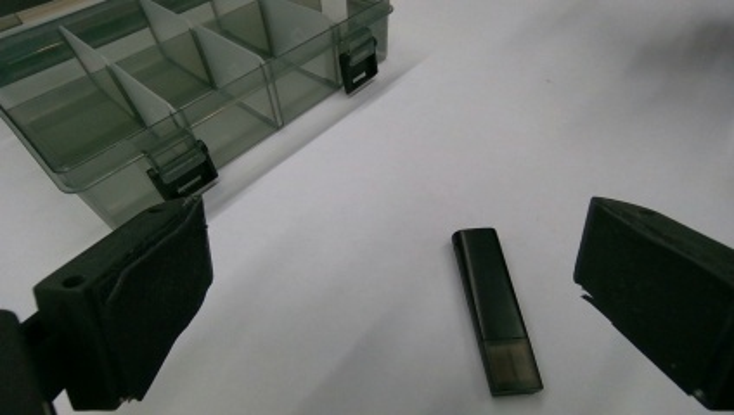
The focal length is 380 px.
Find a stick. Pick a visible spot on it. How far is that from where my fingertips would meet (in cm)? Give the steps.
Where the fingertips would meet: pixel (399, 232), depth ≈ 11.4 cm
Stick: pixel (497, 312), depth ≈ 13.3 cm
Forward = object depth - fingertip depth = 13.3 - 11.4 = 1.9 cm
Right of the fingertips ≈ 3.7 cm
Down from the fingertips ≈ 3.0 cm
Distance = √(forward² + right² + down²) = √(1.9² + 3.7² + 3.0²) = 5.1 cm
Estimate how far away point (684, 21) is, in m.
0.276
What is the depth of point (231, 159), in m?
0.196
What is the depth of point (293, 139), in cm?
20.7
